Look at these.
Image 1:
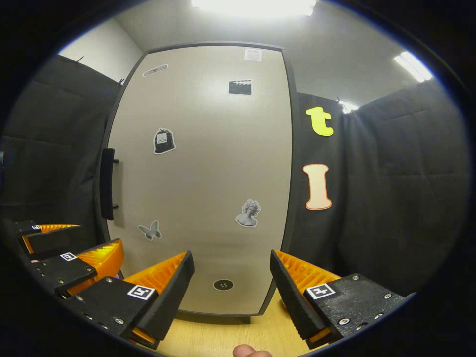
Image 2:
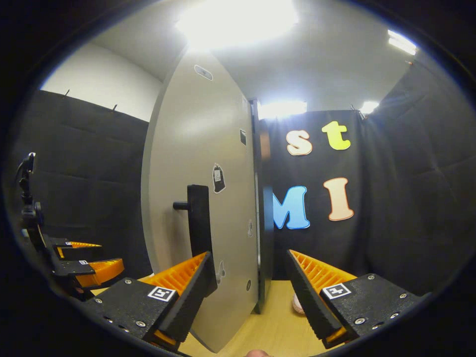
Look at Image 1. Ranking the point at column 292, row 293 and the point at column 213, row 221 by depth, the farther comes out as the point at column 213, row 221.
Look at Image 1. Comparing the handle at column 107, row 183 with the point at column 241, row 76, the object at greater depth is the point at column 241, row 76.
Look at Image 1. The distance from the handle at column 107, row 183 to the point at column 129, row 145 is 9 centimetres.
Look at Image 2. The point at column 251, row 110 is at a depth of 48 centimetres.
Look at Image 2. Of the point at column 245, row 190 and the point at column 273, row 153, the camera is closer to the point at column 245, row 190.
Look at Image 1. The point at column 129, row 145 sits 25 centimetres from the camera.
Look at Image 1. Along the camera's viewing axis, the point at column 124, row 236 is 25 centimetres out.
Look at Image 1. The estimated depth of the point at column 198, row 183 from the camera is 26 centimetres.
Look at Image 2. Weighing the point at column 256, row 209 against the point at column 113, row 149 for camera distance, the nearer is the point at column 256, row 209.
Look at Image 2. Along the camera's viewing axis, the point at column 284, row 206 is 90 centimetres out.
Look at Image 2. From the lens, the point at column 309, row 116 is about 106 centimetres away.
